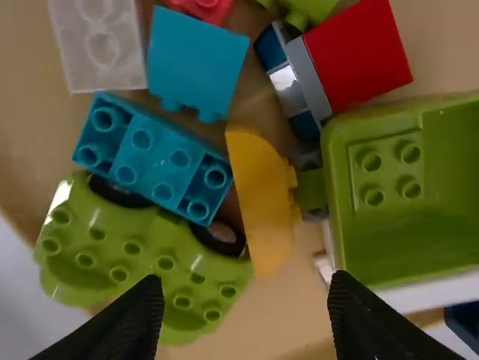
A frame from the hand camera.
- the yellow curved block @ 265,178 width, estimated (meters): 0.020
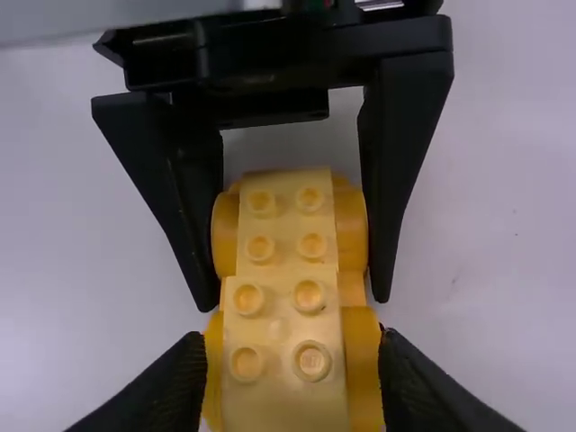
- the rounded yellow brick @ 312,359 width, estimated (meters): 0.010
